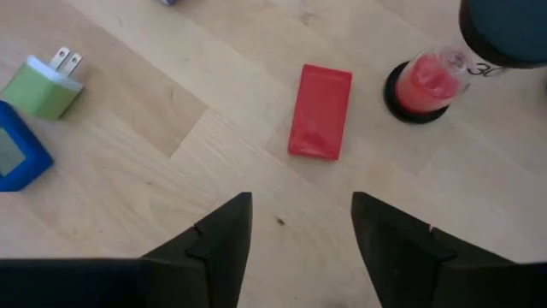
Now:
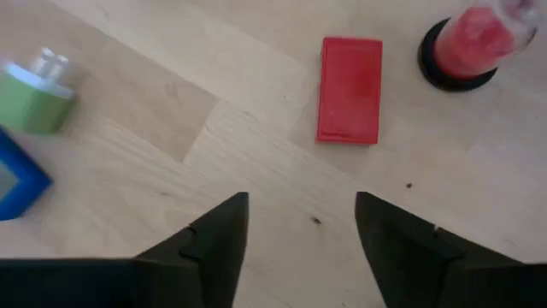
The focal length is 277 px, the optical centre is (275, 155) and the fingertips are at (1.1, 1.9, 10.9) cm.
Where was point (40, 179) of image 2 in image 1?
[44, 159]
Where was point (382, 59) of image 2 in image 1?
[350, 88]
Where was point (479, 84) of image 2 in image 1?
[430, 119]
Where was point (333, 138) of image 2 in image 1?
[303, 151]
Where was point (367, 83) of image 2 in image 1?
[336, 108]
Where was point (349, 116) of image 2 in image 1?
[319, 134]
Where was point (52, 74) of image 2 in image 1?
[65, 69]
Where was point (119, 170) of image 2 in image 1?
[113, 158]
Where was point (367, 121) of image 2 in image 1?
[333, 140]
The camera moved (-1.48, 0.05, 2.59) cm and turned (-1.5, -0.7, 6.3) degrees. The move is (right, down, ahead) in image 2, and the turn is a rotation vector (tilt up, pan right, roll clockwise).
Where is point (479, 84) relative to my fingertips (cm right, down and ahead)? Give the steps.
Same point in image 1: (430, 119)
Lens distortion: small
Without the rotation = (430, 119) rotated by (1.5, 0.7, -6.3) degrees = (430, 94)
Shift in x = 430 − 479 = -49 px
Pixels from centre = 430 − 275 = 155 px
Depth = (focal length × move right − pixels from centre × move ahead) ÷ shift = (277 × (-1.48) − 155 × 2.59) ÷ (-49) = (-409.96 − 401.45) ÷ (-49) = -811.41 ÷ (-49) = 16.6 cm
Right of the camera ≈ 12.4 cm
Down from the camera ≈ -4.3 cm
Offset = (right, down, depth) − fingertips = (12.4, -4.3, 16.6) − (1.1, 1.9, 10.9) = (11.3, -6.2, 5.7) cm
Would the fingertips close on that exact spot? no
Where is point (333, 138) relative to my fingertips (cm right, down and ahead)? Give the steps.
Same point in image 1: (303, 151)
Lens distortion: small
Without the rotation = (303, 151) rotated by (1.5, 0.7, -6.3) degrees = (305, 141)
Shift in x = 305 − 333 = -28 px
Pixels from centre = 305 − 275 = 30 px
Depth = (focal length × move right − pixels from centre × move ahead) ÷ shift = (277 × (-1.48) − 30 × 2.59) ÷ (-28) = (-409.96 − 77.7) ÷ (-28) = -487.66 ÷ (-28) = 17.4 cm
Right of the camera = (x − centre x) × depth ÷ focal length = (333 − 275) × 17.4 ÷ 277 = 3.6 cm
Down from the camera = (y − centre y) × depth ÷ focal length = (138 − 155) × 17.4 ÷ 277 = -1.1 cm
Offset = (right, down, depth) − fingertips = (3.6, -1.1, 17.4) − (1.1, 1.9, 10.9) = (2.5, -3.0, 6.5) cm
Would the fingertips close on that exact spot? no
